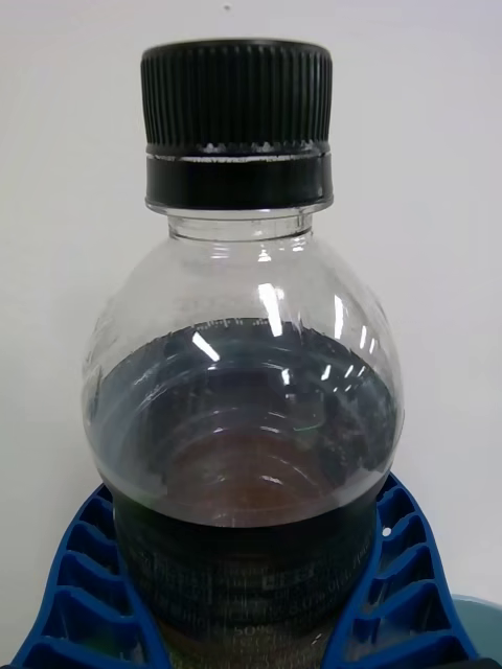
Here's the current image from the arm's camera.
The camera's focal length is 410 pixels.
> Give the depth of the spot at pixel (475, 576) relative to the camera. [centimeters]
29.9 centimeters
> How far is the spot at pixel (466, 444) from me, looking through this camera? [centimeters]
28.9 centimeters
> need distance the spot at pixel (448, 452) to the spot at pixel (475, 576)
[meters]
0.099 meters
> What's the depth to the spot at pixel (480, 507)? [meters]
0.295 meters
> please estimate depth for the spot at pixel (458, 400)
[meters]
0.286 meters
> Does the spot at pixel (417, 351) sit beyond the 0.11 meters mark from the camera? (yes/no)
yes
